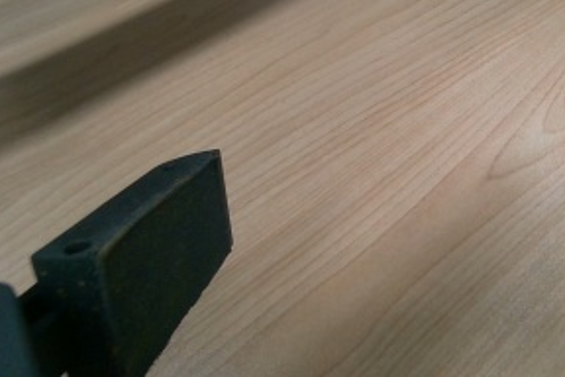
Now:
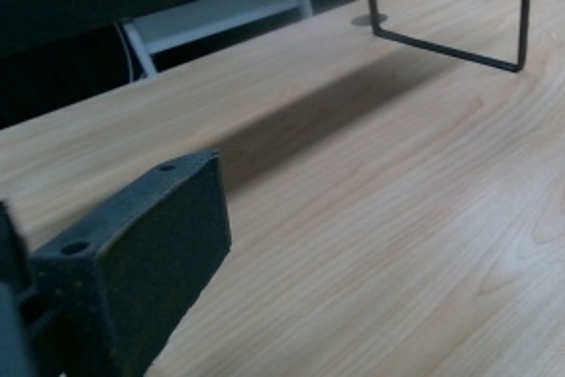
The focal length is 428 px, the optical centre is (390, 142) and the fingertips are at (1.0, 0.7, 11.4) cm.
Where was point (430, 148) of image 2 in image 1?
[427, 0]
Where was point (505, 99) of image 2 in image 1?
out of view
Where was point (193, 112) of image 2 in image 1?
out of view
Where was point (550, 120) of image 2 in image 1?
out of view
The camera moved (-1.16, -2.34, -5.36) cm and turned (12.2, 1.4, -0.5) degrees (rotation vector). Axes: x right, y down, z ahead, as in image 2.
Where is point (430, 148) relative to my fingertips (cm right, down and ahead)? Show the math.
In image 1: (427, 0)
Lens distortion: small
Without the rotation = (427, 0) rotated by (-12.2, -1.4, 0.5) degrees = (416, 96)
Shift in y = 96 - 148 = -52 px
Pixels from centre = 96 - 142 = -46 px
Depth = (focal length * move down - pixels from centre * move ahead) / shift = (428 * (-2.34) - (-46) * (-5.36)) / (-52) = (-1001.52 - 246.56) / (-52) = -1248.08 / (-52) = 24.0 cm
Right of the camera = (x - centre x) * depth / focal length = (430 - 390) * 24.0 / 428 = 2.2 cm
Down from the camera = (y - centre y) * depth / focal length = (148 - 142) * 24.0 / 428 = 0.3 cm
From the fingertips = (right, down, depth) - fingertips = (2.2, 0.3, 24.0) - (1.0, 0.7, 11.4) = (1.2, -0.4, 12.6) cm
Would closing now pinch that exact spot? no
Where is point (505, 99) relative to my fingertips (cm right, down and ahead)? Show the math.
In image 1: out of view, so can't triangulate
Depth by eye: about 28.0 cm
Right of the camera = (x - centre x) * depth / focal length = (505 - 390) * 28.0 / 428 = 7.5 cm
Down from the camera = (y - centre y) * depth / focal length = (99 - 142) * 28.0 / 428 = -2.8 cm
From the fingertips = (right, down, depth) - fingertips = (7.5, -2.8, 28.0) - (1.0, 0.7, 11.4) = (6.5, -3.5, 16.6) cm
Would closing now pinch that exact spot? no
